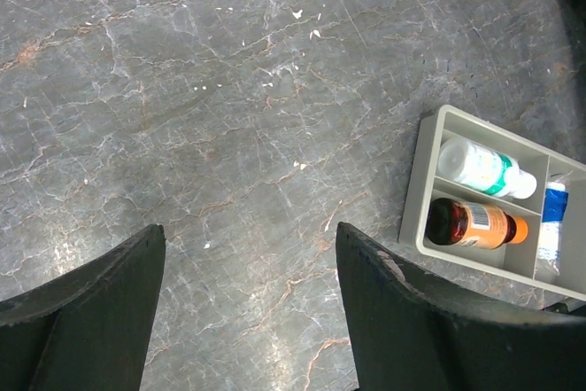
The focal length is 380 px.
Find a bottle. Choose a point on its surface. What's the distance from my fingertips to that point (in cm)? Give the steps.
Where the fingertips would meet: at (248, 232), depth ≈ 14.9 cm
Bottle: at (465, 222), depth ≈ 34.4 cm
Ahead = object depth - fingertip depth = 34.4 - 14.9 = 19.5 cm
Right of the fingertips ≈ 19.3 cm
Down from the fingertips ≈ 1.7 cm
Straight-line distance = sqrt(ahead^2 + right^2 + down^2) = sqrt(19.5^2 + 19.3^2 + 1.7^2) = 27.5 cm
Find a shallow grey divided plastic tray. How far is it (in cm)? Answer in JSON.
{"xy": [450, 118], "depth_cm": 37.0}
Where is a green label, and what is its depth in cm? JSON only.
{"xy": [499, 184], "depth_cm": 36.4}
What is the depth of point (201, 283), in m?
0.31
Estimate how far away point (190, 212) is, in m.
0.31
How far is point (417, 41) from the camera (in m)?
0.40
